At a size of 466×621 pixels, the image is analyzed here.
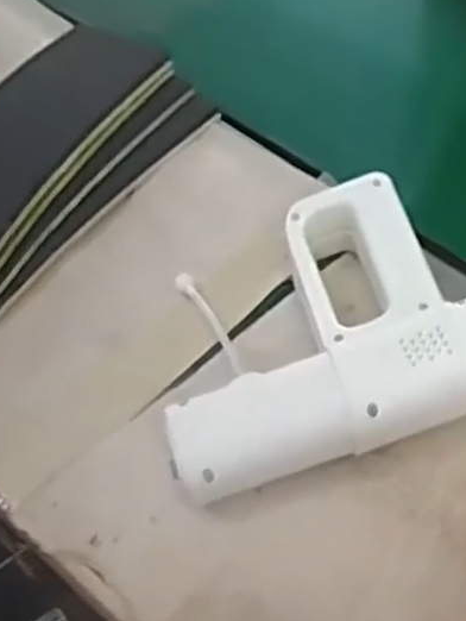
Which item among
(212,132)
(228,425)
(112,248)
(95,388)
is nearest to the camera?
(228,425)

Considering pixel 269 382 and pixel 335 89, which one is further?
pixel 335 89

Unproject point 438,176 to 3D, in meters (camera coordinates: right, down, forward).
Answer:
(0.191, -0.123, 0.795)

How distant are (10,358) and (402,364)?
27.5 cm

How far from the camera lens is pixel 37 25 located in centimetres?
83.0

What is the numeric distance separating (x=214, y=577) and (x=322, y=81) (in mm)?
465

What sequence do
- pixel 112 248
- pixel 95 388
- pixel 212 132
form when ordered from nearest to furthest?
pixel 95 388
pixel 112 248
pixel 212 132

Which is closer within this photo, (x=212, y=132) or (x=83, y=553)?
(x=83, y=553)

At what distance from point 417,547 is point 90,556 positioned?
201mm

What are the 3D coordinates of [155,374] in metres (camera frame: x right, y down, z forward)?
(-0.053, 0.045, 0.589)

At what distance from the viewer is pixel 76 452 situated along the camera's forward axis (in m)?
0.562

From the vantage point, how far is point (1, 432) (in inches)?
22.34

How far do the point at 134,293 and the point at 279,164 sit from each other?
0.186 m

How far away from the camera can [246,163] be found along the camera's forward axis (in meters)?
0.726

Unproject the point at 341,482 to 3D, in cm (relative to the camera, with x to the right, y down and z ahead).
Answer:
(6.8, 10.8, 52.3)

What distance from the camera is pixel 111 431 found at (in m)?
0.572

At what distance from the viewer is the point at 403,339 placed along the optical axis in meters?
0.516

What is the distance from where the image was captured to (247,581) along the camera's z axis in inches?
19.49

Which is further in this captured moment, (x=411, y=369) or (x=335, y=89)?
(x=335, y=89)

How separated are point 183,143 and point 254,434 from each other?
321mm

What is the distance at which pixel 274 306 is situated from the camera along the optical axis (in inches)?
24.51

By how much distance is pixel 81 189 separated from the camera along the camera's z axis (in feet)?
2.233

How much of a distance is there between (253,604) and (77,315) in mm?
247
